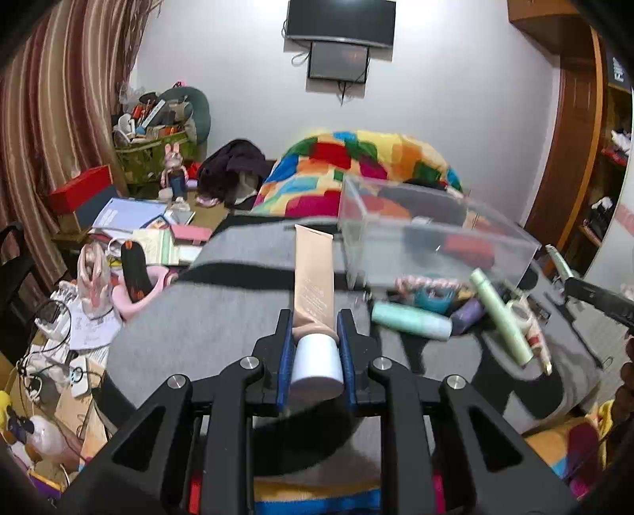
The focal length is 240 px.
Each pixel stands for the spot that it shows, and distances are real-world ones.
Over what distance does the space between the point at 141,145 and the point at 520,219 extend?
137.60 inches

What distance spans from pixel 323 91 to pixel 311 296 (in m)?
1.789

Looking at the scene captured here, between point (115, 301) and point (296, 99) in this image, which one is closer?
point (115, 301)

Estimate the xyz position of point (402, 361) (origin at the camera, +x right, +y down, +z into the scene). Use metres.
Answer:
(0.064, 0.080, 0.163)

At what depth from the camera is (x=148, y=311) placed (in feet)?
0.546

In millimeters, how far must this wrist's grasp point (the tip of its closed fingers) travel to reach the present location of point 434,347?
114

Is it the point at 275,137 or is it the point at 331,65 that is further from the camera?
the point at 275,137

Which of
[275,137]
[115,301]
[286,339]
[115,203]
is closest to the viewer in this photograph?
[286,339]

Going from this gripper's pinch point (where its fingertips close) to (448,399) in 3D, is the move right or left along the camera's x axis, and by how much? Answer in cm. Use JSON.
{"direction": "right", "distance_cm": 3.9}

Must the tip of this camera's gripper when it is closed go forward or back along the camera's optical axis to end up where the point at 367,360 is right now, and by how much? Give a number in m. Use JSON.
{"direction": "back", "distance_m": 0.049}

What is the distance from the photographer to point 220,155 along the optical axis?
3.108 ft

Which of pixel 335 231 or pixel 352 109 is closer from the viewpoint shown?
pixel 335 231

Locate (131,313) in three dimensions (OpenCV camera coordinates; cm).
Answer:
(-41.9, 13.0, 42.0)

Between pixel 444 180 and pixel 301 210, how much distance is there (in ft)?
2.585

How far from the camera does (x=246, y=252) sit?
269 mm

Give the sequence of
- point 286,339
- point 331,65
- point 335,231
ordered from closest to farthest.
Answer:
1. point 286,339
2. point 335,231
3. point 331,65

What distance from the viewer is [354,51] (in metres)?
1.199

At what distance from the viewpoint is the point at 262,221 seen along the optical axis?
13.97 inches

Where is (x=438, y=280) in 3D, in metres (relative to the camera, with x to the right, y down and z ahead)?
(0.116, 0.023, 0.213)

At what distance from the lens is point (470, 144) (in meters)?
1.585

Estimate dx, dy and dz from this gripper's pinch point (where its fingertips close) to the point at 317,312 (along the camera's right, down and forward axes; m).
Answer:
(0.000, -0.007, -0.011)

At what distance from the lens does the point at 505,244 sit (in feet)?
0.719

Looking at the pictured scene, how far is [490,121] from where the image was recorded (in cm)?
141.6

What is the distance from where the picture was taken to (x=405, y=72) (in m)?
1.311

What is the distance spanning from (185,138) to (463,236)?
1.815 m

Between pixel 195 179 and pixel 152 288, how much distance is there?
77.1 centimetres

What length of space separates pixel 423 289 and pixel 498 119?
220.3 centimetres
